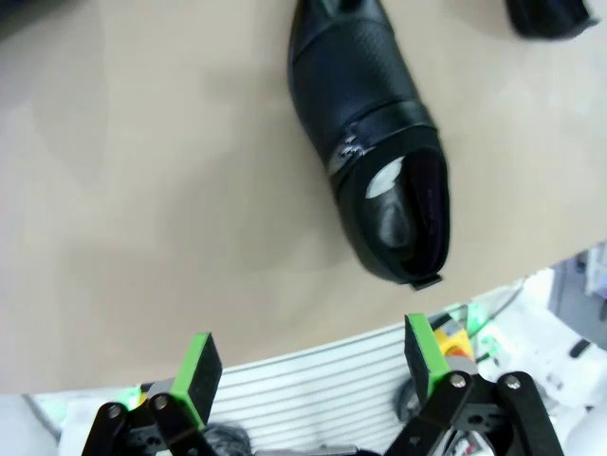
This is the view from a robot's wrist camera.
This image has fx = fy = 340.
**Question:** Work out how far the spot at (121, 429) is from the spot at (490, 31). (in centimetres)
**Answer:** It comes to 42.7 cm.

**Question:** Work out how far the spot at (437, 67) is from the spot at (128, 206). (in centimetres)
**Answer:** It comes to 31.4 cm.

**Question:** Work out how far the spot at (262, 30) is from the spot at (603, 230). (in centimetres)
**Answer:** It comes to 60.3 cm.

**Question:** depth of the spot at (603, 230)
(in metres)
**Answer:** The spot at (603, 230) sits about 0.436 m away.

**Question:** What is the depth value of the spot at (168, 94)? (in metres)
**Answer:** Around 0.251 m.

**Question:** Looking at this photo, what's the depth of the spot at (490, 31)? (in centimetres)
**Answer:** About 28.7 cm.

